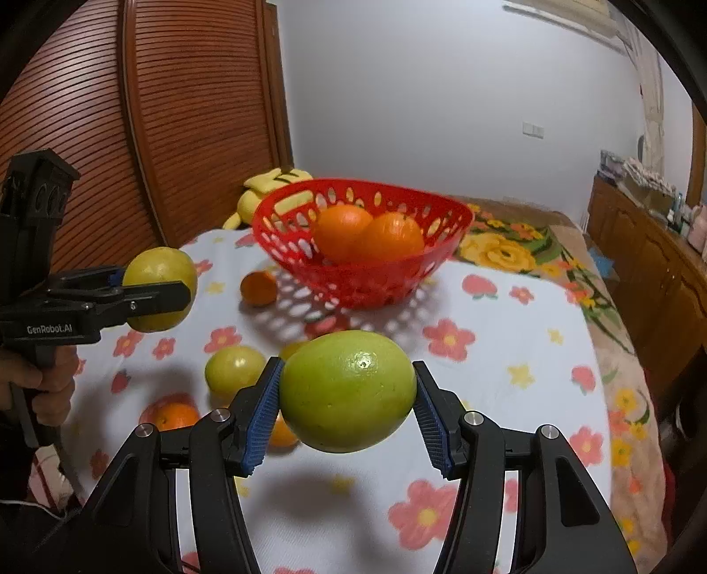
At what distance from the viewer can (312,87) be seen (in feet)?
5.649

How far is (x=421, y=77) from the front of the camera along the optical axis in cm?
141.5

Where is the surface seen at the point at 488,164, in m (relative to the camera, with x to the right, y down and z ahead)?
(1.039, -0.941, 1.643)

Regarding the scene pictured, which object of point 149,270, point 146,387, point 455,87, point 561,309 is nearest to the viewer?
point 149,270

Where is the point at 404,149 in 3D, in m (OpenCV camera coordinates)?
(0.438, -1.086, 1.837)

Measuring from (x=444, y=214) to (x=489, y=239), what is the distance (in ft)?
2.537

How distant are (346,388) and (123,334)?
0.365m

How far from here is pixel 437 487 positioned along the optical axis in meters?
0.146

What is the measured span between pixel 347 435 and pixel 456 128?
82.02 inches

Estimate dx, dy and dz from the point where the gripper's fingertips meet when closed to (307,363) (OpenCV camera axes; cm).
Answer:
(-1.5, -1.1, -3.5)

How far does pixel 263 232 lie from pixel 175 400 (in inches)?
7.80

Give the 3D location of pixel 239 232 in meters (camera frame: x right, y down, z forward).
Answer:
(-0.205, -0.114, 0.484)

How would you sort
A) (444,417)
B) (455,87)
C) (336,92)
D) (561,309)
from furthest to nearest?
(336,92)
(455,87)
(561,309)
(444,417)

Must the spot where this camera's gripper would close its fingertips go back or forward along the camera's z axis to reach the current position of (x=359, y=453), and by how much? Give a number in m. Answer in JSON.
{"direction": "forward", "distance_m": 0.045}

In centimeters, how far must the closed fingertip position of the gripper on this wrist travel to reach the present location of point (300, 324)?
16.3

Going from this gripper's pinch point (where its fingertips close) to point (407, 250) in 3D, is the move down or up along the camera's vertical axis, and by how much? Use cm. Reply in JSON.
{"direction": "up", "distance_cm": 7.6}

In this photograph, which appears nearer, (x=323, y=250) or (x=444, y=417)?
(x=444, y=417)

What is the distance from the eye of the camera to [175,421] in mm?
156

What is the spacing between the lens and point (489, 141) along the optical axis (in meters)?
1.532

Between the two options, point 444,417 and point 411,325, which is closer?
point 444,417

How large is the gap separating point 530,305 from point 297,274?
0.275 metres

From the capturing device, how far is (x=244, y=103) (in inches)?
35.33

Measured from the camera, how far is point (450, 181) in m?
1.853

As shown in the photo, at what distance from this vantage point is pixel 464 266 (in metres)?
0.350

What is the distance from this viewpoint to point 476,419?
0.234 ft

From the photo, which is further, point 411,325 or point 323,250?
point 323,250

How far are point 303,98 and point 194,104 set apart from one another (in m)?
1.478
